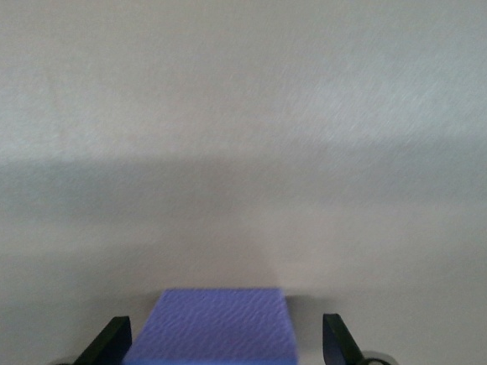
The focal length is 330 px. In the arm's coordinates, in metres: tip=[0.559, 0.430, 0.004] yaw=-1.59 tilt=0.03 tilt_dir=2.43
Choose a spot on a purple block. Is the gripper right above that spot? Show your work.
Purple block: at (211, 346)
Spot straight below the gripper: (227, 320)
Gap right in the image ~ -0.003 m
Gap up in the image ~ 0.011 m (measured in the arm's xy plane; from this camera angle, the point appears below the landing spot)
Image right, in the arm's axes = (cos(yaw), sin(yaw)) = (cos(-1.59), sin(-1.59)) = (-0.019, -1.000)
Image up, in the arm's axes = (-sin(yaw), cos(yaw)) = (1.000, -0.019)
Move = gap right * image right + gap up * image up = -0.003 * (-0.019, -1.000) + 0.011 * (1.000, -0.019) = (0.011, 0.003) m
Target = tip + move = (0.559, 0.430) + (0.011, 0.003) = (0.570, 0.433) m
Distance to move = sqrt(0.011**2 + 0.003**2) = 0.011 m
Lined up (within 0.02 m)? 0.011 < 0.02, so yes
